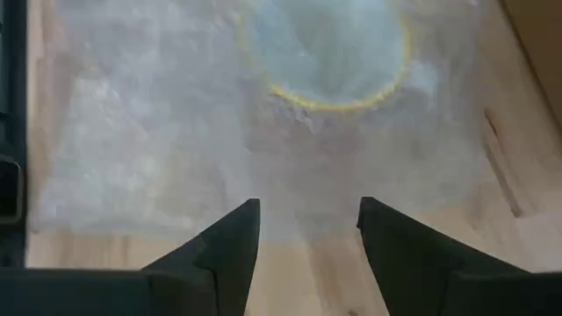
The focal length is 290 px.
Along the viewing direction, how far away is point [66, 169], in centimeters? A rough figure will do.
Around 22 centimeters
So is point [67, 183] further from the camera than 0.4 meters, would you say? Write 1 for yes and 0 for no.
0
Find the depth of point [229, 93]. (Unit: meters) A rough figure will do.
Around 0.26 meters
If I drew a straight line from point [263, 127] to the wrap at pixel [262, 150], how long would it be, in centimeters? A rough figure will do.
Around 2 centimeters
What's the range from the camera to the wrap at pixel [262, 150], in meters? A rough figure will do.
Around 0.24 meters
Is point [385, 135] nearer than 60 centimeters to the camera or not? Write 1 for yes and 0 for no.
1
